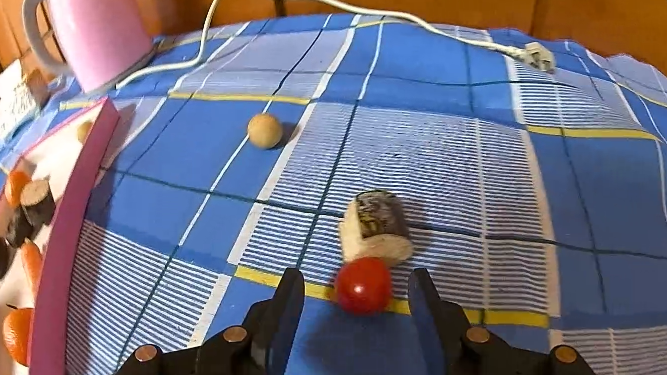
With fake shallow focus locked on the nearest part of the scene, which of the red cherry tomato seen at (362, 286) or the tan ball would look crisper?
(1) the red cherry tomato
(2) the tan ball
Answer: (1)
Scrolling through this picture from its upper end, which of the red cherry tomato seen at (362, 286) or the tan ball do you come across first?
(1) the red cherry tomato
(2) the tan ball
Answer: (2)
